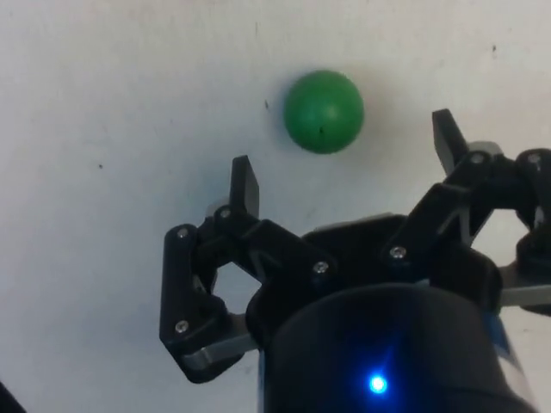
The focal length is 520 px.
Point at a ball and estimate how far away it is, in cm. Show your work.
Pixel: (324, 103)
Edge pixels: (324, 70), (324, 153)
Span in the image = 153 - 70 = 83 px
Physical span ≈ 4.3 cm
Depth = focal length × physical span / span in the image = 520 × 4.3 / 83 = 26.9 cm
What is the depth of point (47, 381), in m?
0.479
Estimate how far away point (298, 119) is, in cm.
27.2
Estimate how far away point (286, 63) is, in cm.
29.4
